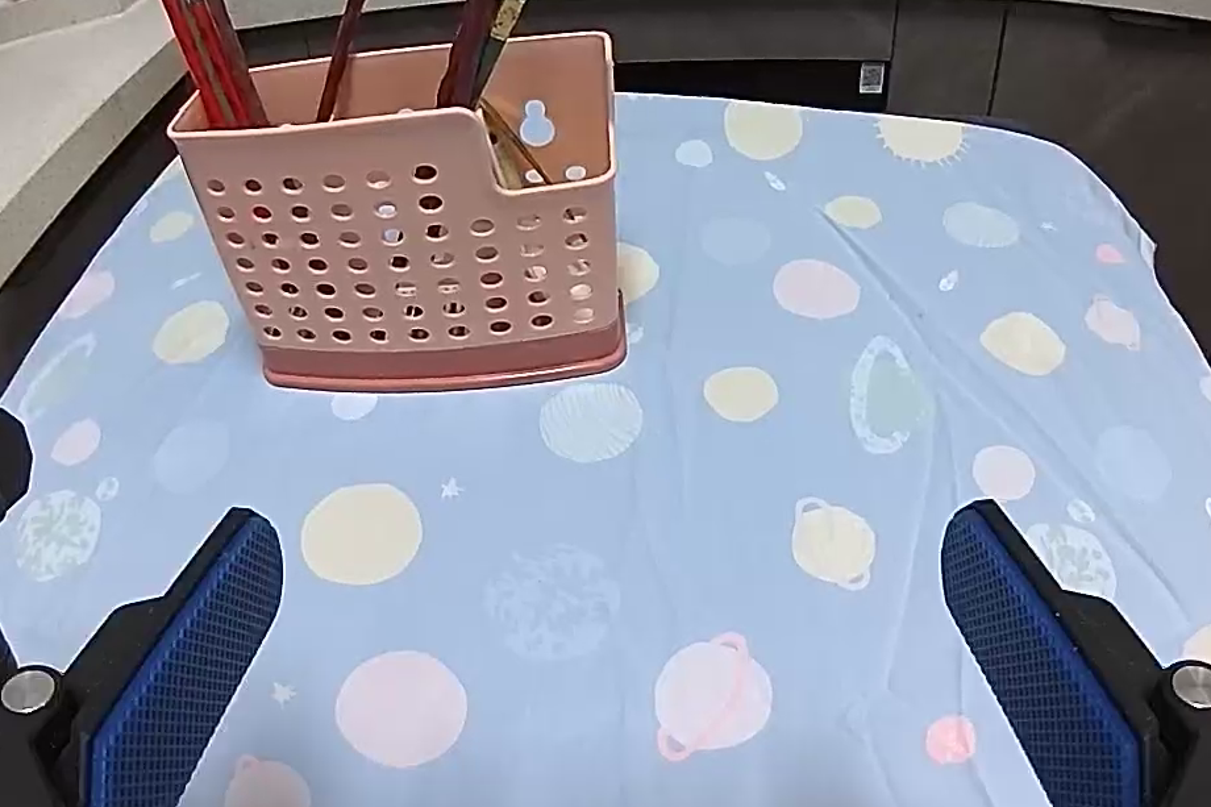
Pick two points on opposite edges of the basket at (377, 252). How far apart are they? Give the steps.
Actual size ≈ 15.8 cm
Edge pixels: (386, 51), (418, 389)
Size in pixels = √((418 − 386)² + (389 − 51)²) = 340 px
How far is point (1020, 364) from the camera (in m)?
0.37
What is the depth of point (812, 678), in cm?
26.2
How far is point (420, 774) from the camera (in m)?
0.24
